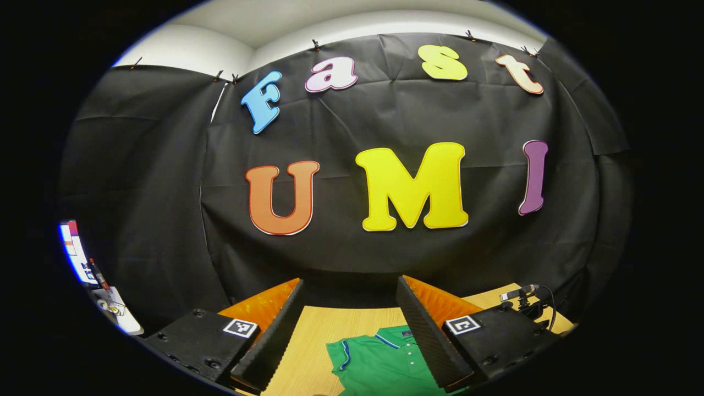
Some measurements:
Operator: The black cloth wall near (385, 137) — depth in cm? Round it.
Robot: 51
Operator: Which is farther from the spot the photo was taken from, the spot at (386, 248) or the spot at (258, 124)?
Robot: spot at (258, 124)
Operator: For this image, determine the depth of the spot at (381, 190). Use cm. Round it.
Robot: 52
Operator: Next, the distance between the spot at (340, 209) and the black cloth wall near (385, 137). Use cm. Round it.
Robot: 29
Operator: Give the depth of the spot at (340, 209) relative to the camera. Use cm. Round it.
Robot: 55
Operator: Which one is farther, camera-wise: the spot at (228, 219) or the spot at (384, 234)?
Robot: spot at (228, 219)
